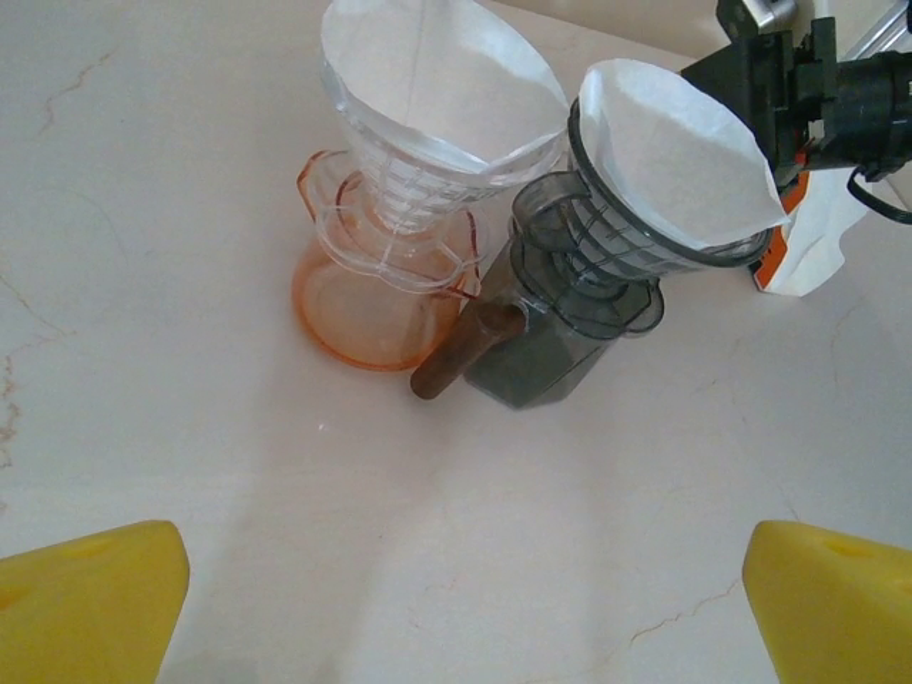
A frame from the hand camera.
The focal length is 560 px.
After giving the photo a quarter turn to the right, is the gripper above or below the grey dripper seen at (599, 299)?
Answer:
above
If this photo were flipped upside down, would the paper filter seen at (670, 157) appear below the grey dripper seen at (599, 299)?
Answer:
yes
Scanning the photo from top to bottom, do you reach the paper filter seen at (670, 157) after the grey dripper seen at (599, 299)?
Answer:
no
